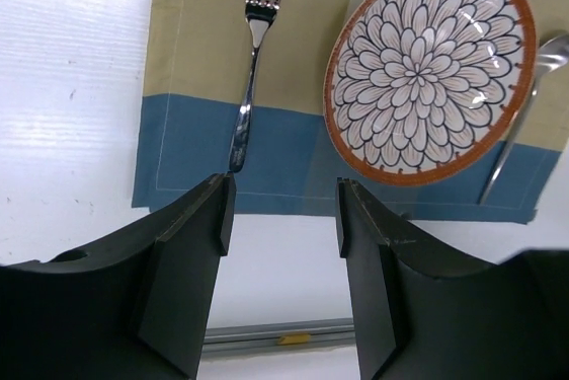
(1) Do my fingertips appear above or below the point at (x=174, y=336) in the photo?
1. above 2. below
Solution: 1
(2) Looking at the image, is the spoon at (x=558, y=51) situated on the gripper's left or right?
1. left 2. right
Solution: 2
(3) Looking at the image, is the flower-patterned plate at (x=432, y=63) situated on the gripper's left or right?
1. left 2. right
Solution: 2
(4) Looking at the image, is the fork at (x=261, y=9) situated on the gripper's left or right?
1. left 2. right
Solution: 1
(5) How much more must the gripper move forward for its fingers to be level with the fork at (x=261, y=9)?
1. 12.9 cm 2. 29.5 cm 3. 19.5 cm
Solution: 3
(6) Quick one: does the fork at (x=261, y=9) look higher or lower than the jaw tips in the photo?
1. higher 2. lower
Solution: 1
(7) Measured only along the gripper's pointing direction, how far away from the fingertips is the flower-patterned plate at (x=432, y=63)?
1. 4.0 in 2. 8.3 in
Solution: 2
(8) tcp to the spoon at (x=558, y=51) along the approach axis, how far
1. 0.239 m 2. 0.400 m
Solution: 1
